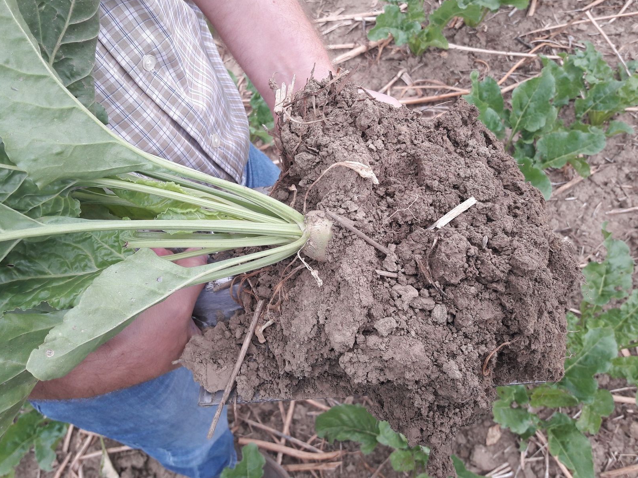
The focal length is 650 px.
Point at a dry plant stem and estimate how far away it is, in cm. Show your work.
Pixel: (236, 366)
Endpoints: (209, 438), (263, 299)
Span in pixels = √((263 - 209)² + (438 - 299)²) = 149 px
True span ≈ 10.0 cm
Depth = focal length · true span / span in pixels = 650 · 10.0 / 149 = 43.6 cm
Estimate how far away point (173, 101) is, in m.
0.500
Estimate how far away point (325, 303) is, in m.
0.408
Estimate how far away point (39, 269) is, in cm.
40.6
